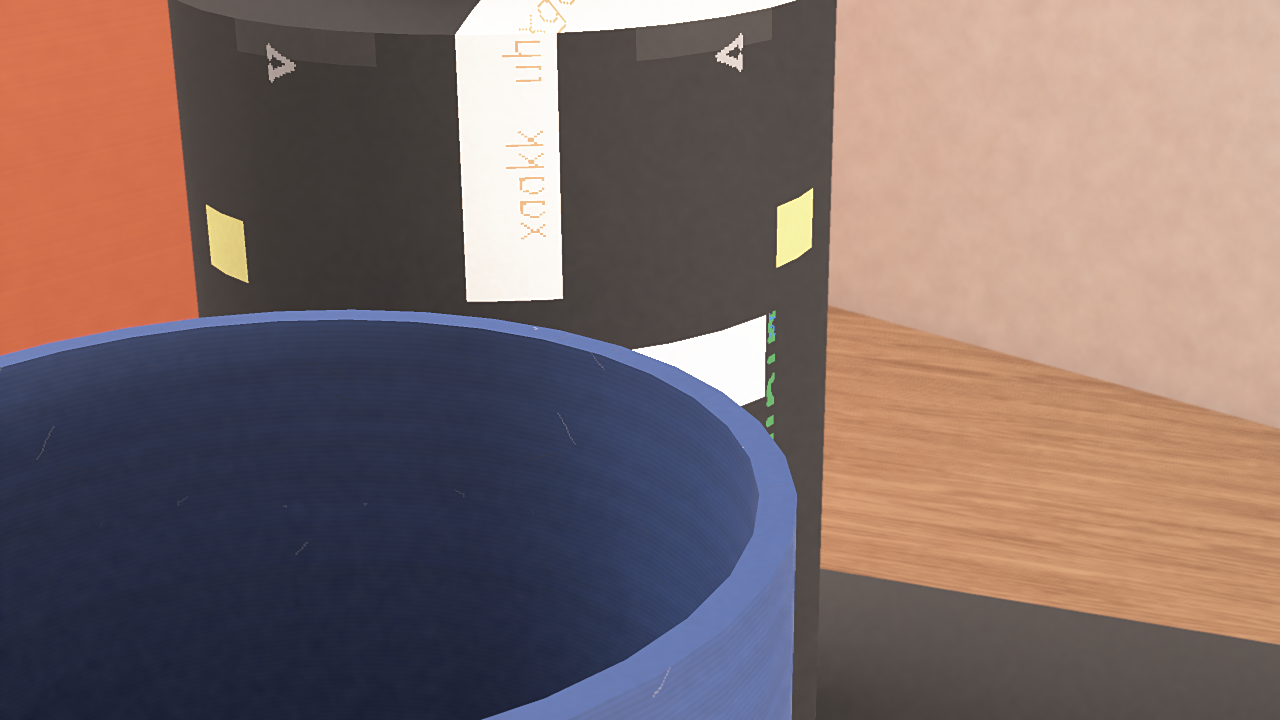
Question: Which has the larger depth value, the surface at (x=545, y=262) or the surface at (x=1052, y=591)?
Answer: The surface at (x=1052, y=591).

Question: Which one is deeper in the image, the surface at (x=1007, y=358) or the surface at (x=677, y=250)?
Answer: The surface at (x=1007, y=358).

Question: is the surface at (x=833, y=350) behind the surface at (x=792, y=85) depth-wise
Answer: Yes.

